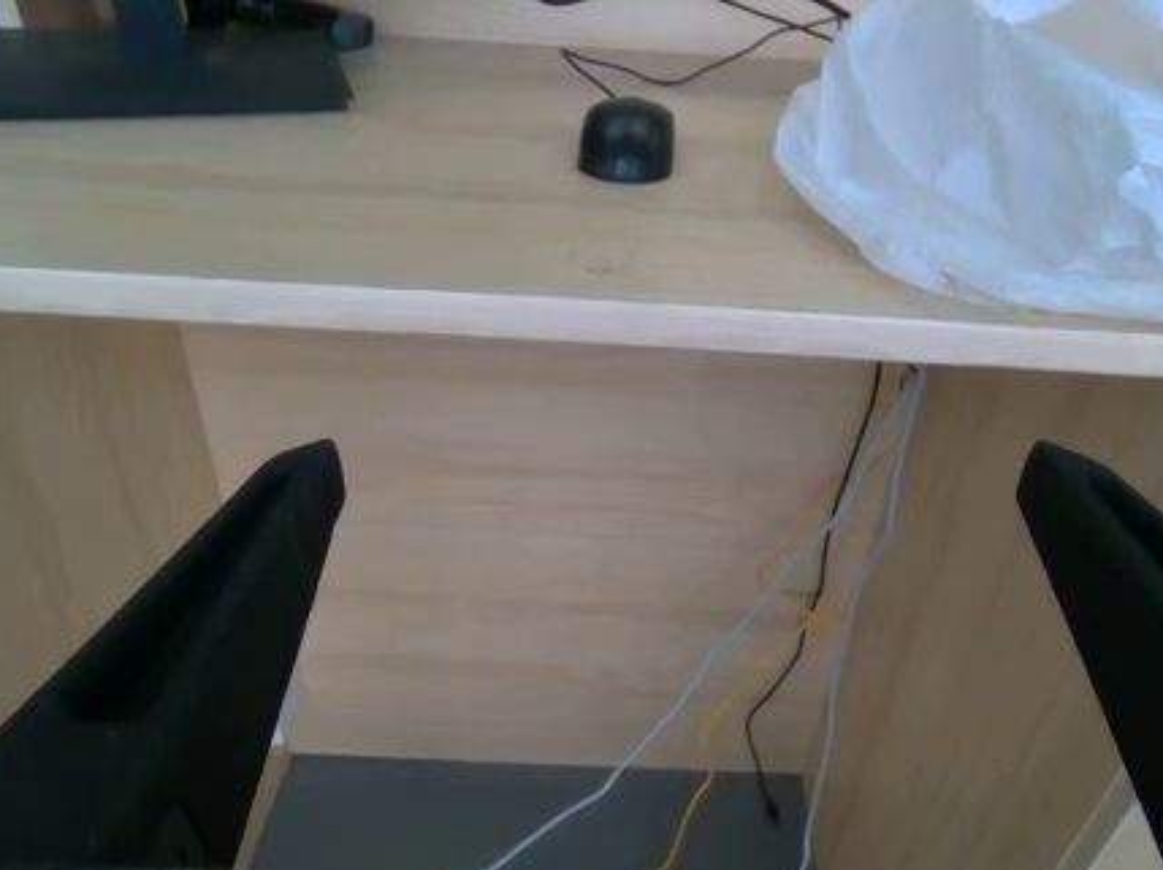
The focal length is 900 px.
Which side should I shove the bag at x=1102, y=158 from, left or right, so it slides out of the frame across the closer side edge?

left

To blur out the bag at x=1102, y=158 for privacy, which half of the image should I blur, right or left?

right

